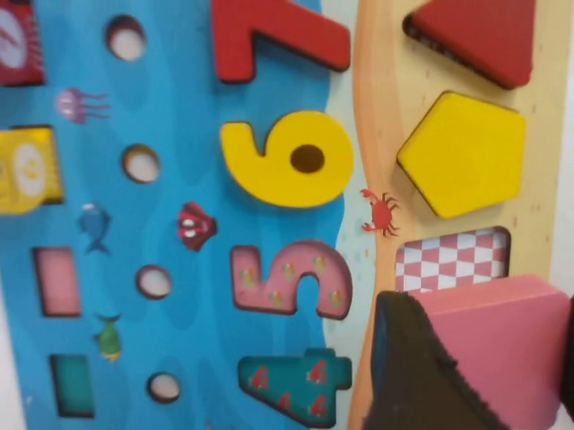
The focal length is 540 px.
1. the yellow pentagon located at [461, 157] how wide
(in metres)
0.034 metres or so.
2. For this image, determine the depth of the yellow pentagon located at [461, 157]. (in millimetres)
Depth: 156 millimetres.
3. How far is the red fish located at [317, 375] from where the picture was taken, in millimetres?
About 185 millimetres.
